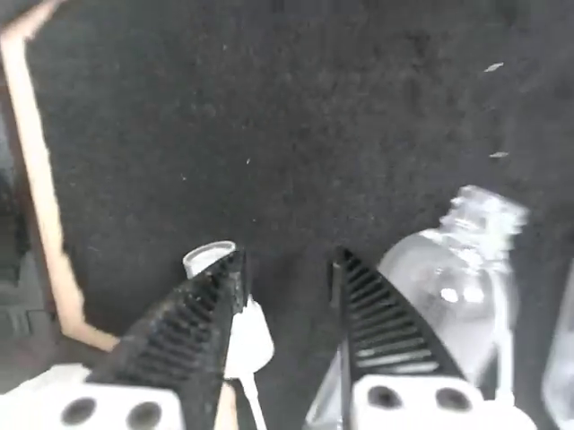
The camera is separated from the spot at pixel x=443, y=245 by 14 centimeters.
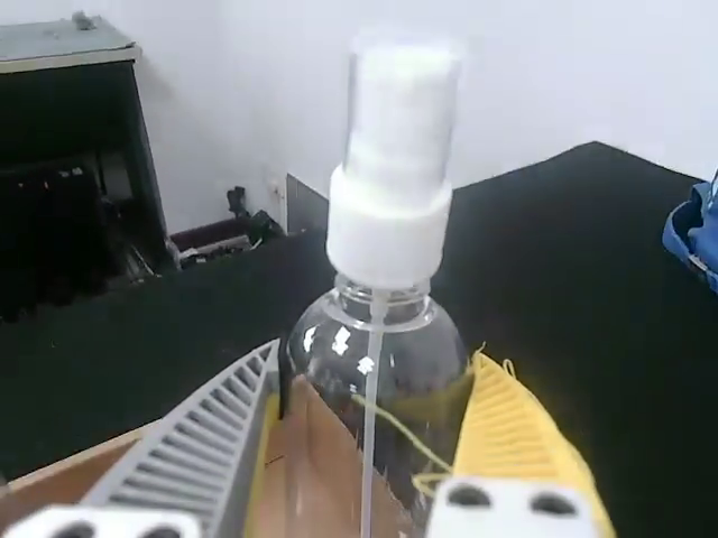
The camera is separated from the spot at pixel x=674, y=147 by 55 centimeters.
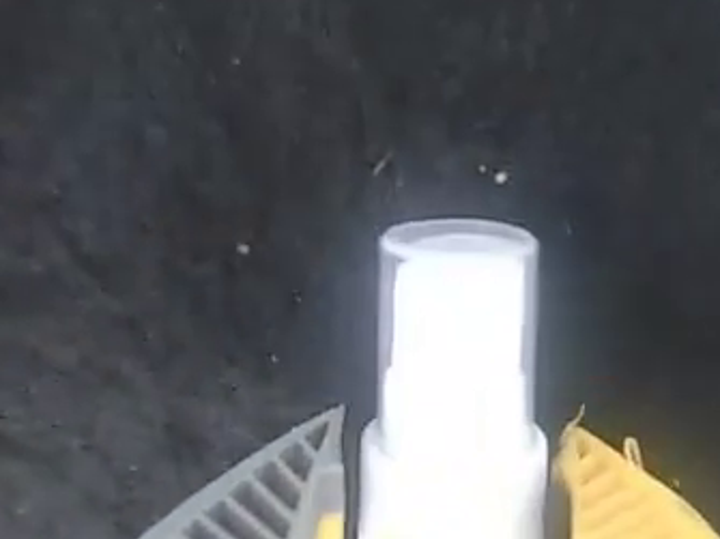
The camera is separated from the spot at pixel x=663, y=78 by 11 centimeters.
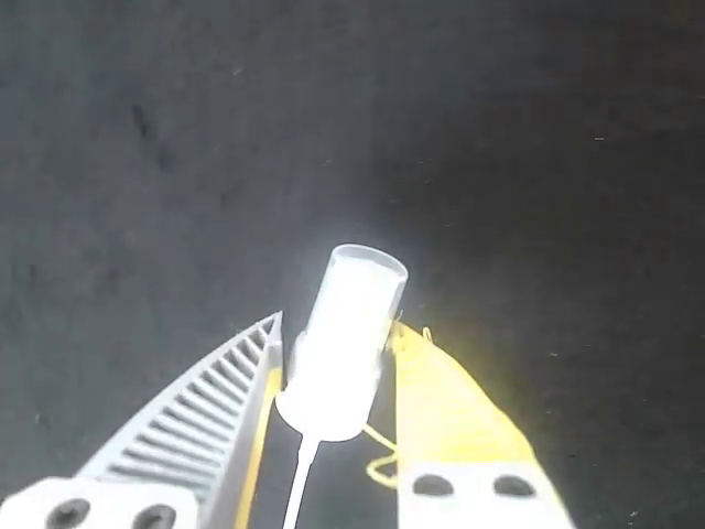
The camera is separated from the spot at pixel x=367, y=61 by 15 centimeters.
